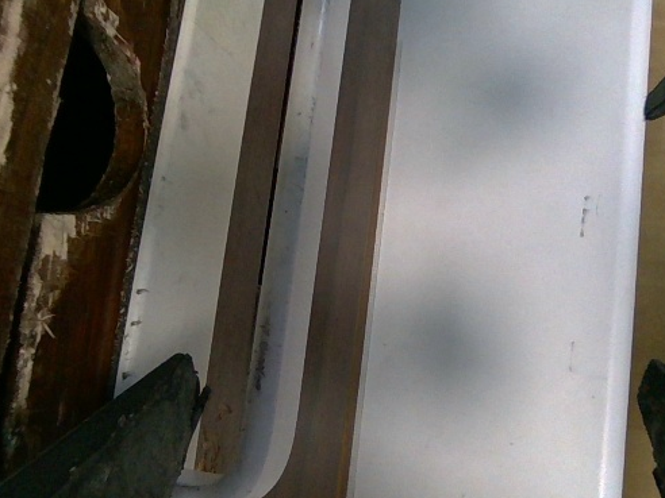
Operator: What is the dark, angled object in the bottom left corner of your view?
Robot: One of your gripper's fingers
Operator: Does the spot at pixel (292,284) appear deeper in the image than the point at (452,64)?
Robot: Nope.
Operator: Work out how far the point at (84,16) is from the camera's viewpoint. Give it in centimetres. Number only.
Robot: 11.1
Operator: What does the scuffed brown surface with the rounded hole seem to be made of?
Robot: It seems to be made of wood.
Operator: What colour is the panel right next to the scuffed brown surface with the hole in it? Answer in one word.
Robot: White
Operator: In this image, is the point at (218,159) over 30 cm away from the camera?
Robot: Nope.
